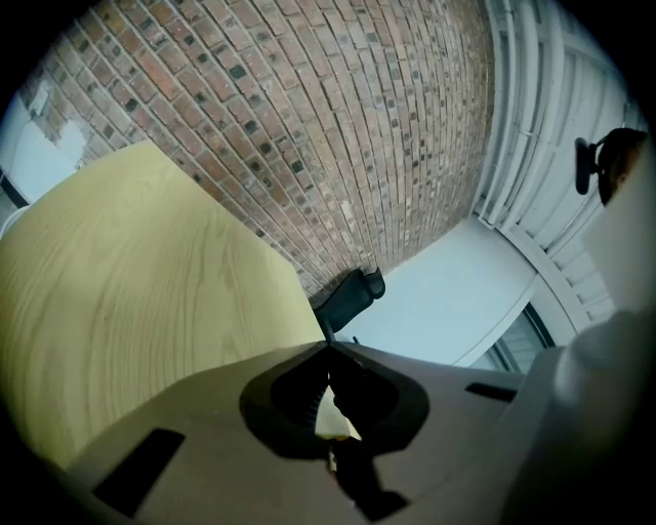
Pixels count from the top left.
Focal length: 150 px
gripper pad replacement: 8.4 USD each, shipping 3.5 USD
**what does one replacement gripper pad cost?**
8.4 USD

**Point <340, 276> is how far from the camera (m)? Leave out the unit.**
1.26

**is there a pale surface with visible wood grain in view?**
Yes, there's a large pale yellow one on the left.

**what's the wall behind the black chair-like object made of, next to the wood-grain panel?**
brick

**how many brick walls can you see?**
There is one brick wall.

